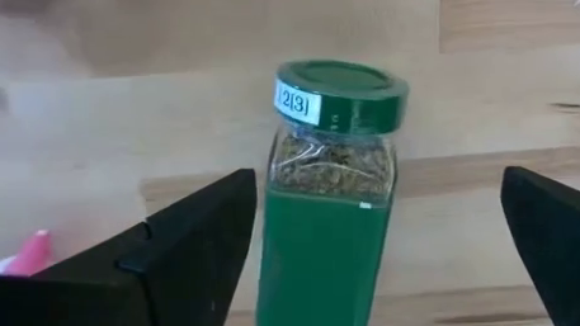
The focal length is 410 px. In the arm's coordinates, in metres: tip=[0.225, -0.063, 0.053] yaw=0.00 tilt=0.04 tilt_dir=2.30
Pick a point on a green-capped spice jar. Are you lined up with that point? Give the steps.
Green-capped spice jar: pixel (328, 217)
Spot straight below the gripper: (384, 153)
Offset right in the image ~ -0.018 m
Offset up in the image ~ -0.021 m
Image right, in the arm's axes = (cos(yaw), sin(yaw)) = (cos(0.00), sin(0.00)) = (1.000, 0.000)
Image up, in the arm's axes = (-sin(yaw), cos(yaw)) = (0.000, 1.000)
Move = offset right * image right + offset up * image up = -0.018 * (1.000, 0.000) + (-0.021) * (0.000, 1.000) = (-0.018, -0.021) m
Goal = tip + move = (0.225, -0.063) + (-0.018, -0.021) = (0.207, -0.084) m
Length of the move = sqrt((-0.018)**2 + (-0.021)**2) = 0.028 m
Lined up (within 0.02 m)? 0.028 >= 0.02, so no
